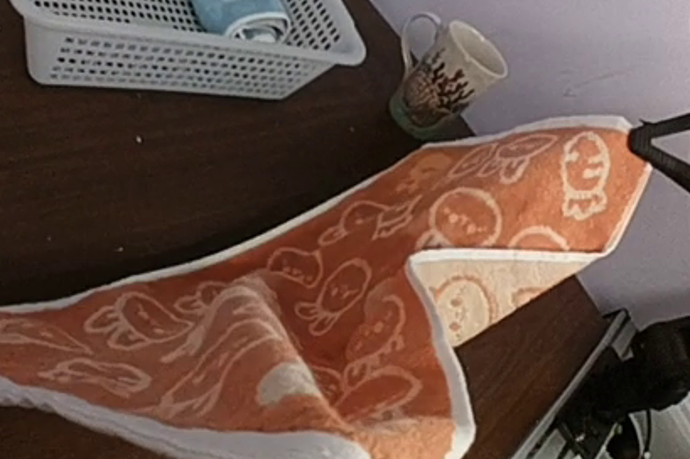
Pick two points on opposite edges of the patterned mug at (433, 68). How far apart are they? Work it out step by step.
Real size ≈ 15.0 cm
Opposite edges: (390, 109), (475, 30)
Size in the image = √((475 − 390)² + (109 − 30)²) = 116 px
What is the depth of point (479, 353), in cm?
55.5
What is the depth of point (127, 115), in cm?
47.5
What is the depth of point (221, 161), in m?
0.509
